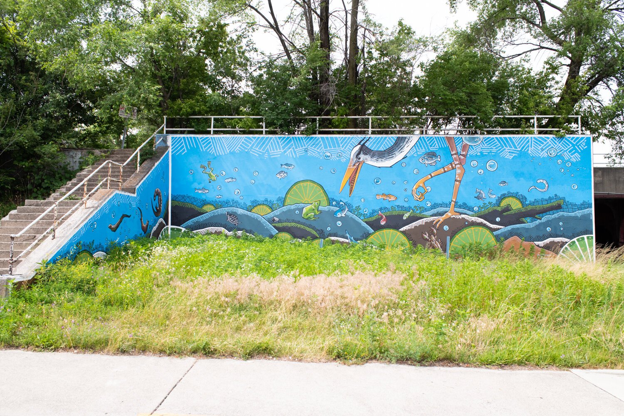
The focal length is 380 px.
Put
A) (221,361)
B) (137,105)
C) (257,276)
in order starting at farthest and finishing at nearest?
(137,105) → (257,276) → (221,361)

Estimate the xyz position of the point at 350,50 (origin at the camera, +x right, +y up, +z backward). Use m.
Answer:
(1.57, 6.46, -15.71)

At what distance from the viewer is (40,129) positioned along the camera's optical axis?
13.9 meters

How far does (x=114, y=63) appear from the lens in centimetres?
1312

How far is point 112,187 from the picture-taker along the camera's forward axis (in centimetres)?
1171

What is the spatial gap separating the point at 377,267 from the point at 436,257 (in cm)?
312

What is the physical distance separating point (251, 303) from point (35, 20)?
45.6 ft

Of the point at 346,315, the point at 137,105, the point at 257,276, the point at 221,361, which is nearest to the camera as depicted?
the point at 221,361

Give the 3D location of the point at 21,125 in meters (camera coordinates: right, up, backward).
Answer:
(-10.56, 3.02, -13.90)

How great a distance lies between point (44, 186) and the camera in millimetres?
13953

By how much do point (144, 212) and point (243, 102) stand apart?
18.9 ft

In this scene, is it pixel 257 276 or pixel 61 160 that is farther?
pixel 61 160

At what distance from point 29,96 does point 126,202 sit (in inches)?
281

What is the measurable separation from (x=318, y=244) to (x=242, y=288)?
704 centimetres

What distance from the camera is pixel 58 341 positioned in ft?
17.2

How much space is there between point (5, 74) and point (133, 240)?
9.17 meters

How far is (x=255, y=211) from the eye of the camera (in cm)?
1403

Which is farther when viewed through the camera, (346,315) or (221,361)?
(346,315)

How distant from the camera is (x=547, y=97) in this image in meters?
14.6

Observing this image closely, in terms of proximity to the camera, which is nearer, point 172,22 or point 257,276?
point 257,276

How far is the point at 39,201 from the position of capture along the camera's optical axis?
10695 millimetres

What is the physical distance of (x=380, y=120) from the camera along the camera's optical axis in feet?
48.9

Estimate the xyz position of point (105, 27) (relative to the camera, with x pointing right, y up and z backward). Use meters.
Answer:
(-6.67, 5.81, -12.30)
